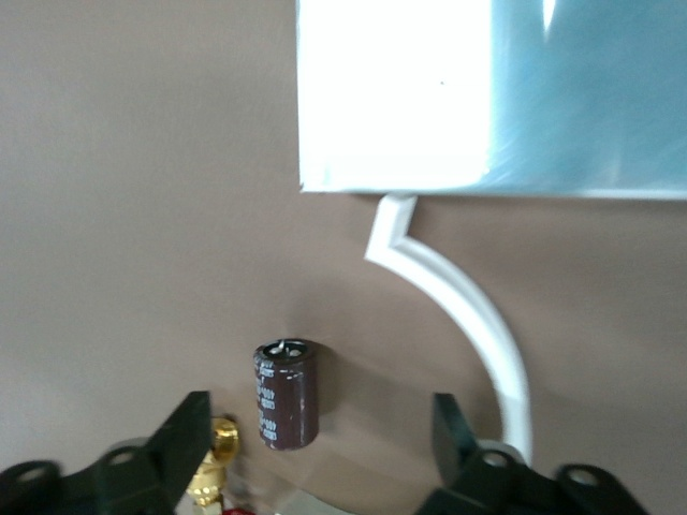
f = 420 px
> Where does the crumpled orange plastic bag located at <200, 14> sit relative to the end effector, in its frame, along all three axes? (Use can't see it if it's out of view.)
can't see it
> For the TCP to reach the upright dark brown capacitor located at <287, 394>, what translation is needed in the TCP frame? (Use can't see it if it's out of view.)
left: 16 millimeters / up: 3 millimeters / forward: 18 millimeters
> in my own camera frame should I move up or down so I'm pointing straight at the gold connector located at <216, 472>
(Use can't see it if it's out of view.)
down
